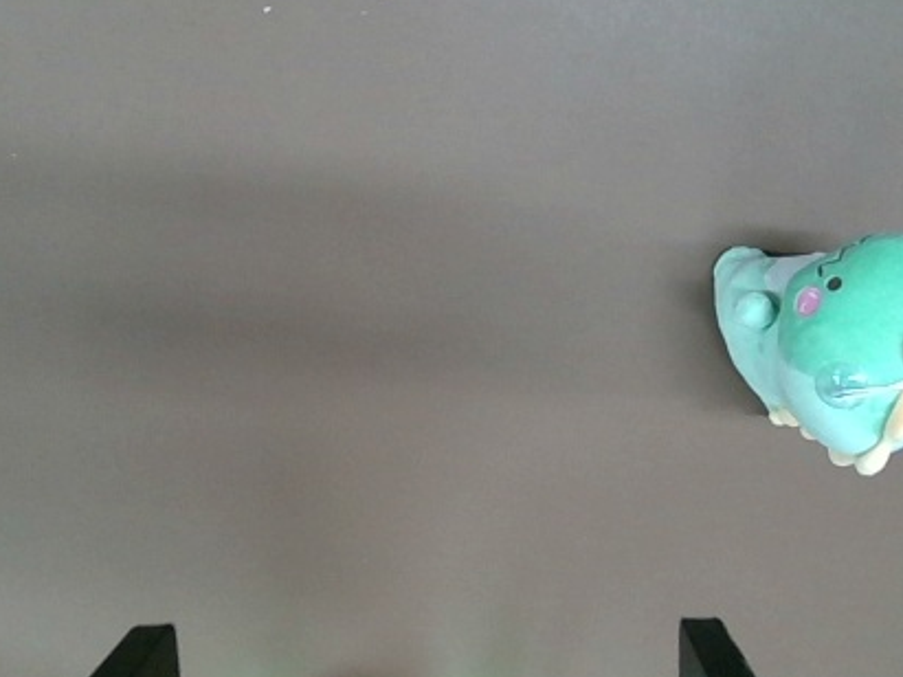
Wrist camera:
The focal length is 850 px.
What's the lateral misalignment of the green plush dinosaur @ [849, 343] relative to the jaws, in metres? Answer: 0.203 right
